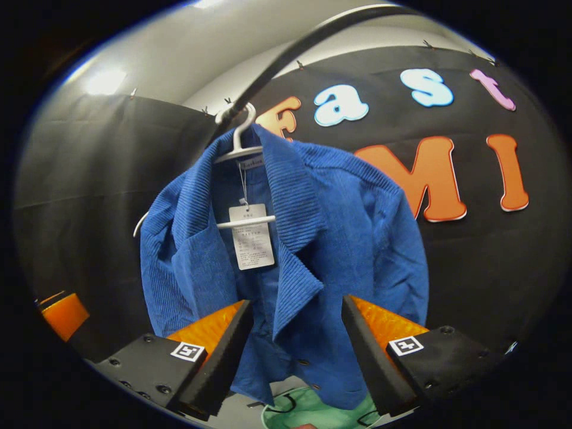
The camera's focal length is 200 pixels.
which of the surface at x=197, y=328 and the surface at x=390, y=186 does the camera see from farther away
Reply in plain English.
It's the surface at x=390, y=186.

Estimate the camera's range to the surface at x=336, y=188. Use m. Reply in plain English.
That's 0.196 m.

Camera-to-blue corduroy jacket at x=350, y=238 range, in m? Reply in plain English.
0.185 m, roughly.

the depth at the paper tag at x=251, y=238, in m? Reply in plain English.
0.249 m or so.

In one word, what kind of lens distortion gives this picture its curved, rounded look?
Fisheye

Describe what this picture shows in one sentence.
A blue corduroy jacket with a white tag hangs on a white hanger in front of a two-fingered gripper, with a dark backdrop and colourful letters behind it.

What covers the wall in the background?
The wall is covered with a dark sheet decorated with colourful cut-out letters.

